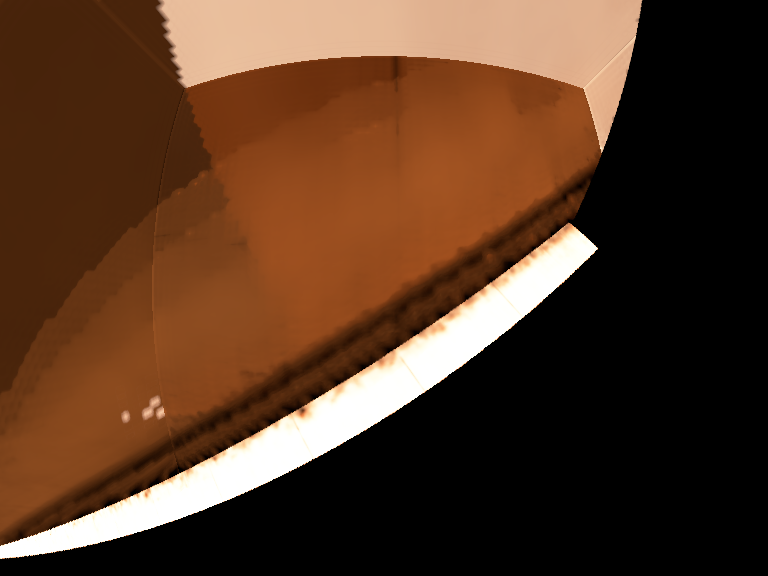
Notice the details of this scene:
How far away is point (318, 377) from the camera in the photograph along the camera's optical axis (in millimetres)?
738

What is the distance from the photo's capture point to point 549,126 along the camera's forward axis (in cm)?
48.3

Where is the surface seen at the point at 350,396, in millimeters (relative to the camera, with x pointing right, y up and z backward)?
(-100, -324, -839)

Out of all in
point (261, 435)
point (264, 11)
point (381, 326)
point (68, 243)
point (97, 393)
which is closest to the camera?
point (264, 11)

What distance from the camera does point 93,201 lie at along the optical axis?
0.577 feet

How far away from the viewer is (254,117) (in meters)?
0.230

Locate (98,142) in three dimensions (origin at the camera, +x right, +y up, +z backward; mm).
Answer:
(-248, 126, -147)

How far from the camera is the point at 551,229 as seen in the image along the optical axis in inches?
36.94

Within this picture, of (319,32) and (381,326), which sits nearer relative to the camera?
(319,32)

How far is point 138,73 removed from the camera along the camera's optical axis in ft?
0.436

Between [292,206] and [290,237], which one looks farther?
[290,237]

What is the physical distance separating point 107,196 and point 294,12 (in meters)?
0.241

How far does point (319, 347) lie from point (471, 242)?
0.417 metres

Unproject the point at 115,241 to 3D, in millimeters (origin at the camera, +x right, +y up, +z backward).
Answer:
(-284, 49, -218)

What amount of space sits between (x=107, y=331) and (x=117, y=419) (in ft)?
0.972

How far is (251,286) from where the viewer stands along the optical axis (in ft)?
1.273

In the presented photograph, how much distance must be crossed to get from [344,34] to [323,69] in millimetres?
42

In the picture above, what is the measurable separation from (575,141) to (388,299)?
631mm

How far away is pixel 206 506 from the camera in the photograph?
68.9cm

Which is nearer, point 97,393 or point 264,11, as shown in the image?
point 264,11

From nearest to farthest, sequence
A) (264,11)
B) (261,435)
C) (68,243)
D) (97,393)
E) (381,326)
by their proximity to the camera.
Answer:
(264,11), (68,243), (97,393), (381,326), (261,435)

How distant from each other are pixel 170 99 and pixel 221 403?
2.005 feet

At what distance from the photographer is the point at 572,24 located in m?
0.291
